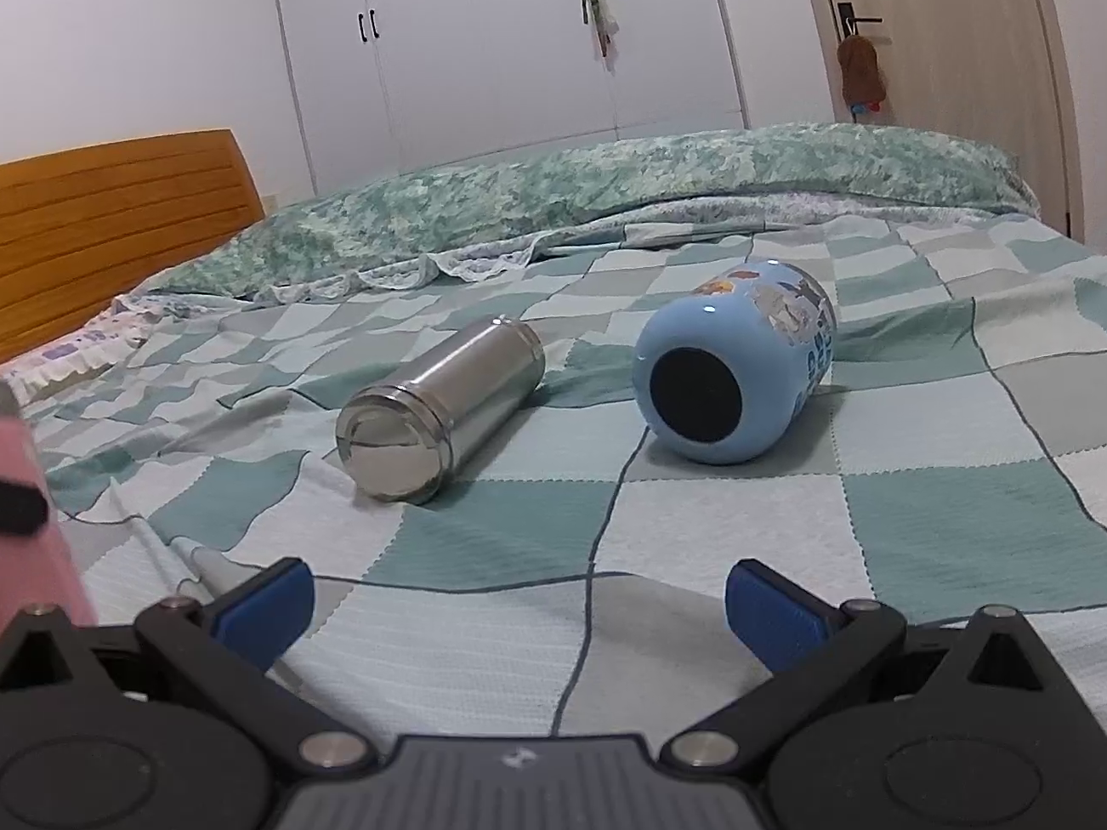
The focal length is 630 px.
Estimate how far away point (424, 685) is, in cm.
17.9
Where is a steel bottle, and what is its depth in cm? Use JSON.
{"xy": [436, 409], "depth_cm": 30.1}
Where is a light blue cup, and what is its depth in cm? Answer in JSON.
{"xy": [734, 371], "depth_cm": 25.4}
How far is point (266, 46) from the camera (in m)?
2.118
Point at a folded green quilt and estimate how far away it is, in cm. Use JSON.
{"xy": [606, 201], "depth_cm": 91.8}
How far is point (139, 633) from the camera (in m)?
0.076
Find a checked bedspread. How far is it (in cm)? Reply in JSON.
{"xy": [946, 524], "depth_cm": 18.8}
